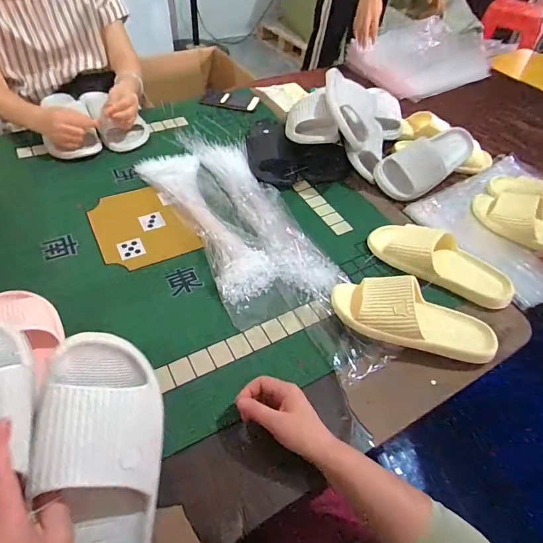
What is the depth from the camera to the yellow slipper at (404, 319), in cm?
59.0
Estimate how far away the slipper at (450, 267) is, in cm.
68.8
